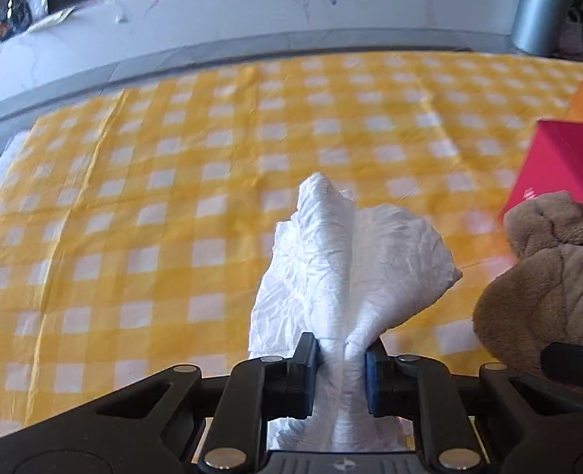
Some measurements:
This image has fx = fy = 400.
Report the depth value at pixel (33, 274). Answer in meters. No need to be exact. 0.35 m
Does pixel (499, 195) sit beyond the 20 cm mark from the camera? Yes
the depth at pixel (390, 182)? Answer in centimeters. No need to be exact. 39 cm
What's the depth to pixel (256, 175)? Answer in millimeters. 413 mm
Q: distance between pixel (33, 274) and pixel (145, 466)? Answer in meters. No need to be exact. 0.39 m
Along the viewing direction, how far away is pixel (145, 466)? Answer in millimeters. 56 mm
